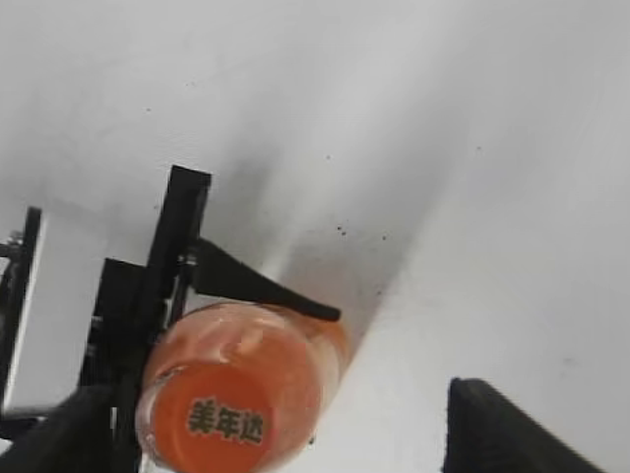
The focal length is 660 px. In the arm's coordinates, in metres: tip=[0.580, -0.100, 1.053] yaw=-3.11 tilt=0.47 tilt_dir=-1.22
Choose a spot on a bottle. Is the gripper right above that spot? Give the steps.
Bottle: pixel (244, 375)
Spot straight below the gripper: (315, 385)
Error right in the picture ≈ -0.016 m
Error up in the picture ≈ 0.007 m
Picture right, in the arm's axes = (cos(yaw), sin(yaw)) = (cos(-3.11), sin(-3.11)) = (-1.000, -0.032)
Picture up, in the arm's axes = (-sin(yaw), cos(yaw)) = (0.032, -1.000)
Move = error right × picture right + error up × picture up = -0.016 × (-1.000, -0.032) + 0.007 × (0.032, -1.000) = (0.016, -0.006) m
New position = tip + move = (0.580, -0.100) + (0.016, -0.006) = (0.596, -0.106) m
Distance to move = √(0.016² + (-0.006)²) = 0.017 m
Lined up (within 0.02 m)? 0.017 < 0.02, so yes
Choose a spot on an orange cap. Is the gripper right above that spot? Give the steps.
Orange cap: pixel (211, 414)
Spot straight below the gripper: (315, 385)
Error right in the picture ≈ -0.023 m
Error up in the picture ≈ -0.003 m
Picture right, in the arm's axes = (cos(yaw), sin(yaw)) = (cos(-3.11), sin(-3.11)) = (-1.000, -0.032)
Picture up, in the arm's axes = (-sin(yaw), cos(yaw)) = (0.032, -1.000)
Move = error right × picture right + error up × picture up = -0.023 × (-1.000, -0.032) + (-0.003) × (0.032, -1.000) = (0.023, 0.004) m
New position = tip + move = (0.580, -0.100) + (0.023, 0.004) = (0.603, -0.096) m
Distance to move = √(0.023² + 0.004²) = 0.023 m
Lined up (within 0.02 m)? 0.023 ≥ 0.02, so no
